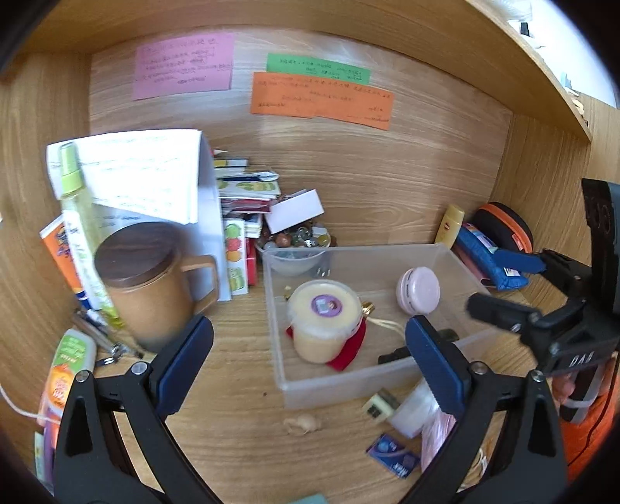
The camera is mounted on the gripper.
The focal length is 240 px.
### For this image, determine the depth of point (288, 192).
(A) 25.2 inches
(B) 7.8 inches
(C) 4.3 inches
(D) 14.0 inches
D

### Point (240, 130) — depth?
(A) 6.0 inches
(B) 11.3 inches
B

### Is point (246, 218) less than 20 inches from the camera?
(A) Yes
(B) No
A

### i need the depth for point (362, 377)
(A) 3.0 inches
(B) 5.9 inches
B

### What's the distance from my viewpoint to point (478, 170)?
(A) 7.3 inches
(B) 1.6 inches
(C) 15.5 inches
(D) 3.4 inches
C

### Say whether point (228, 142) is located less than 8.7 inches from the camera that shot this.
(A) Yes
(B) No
B

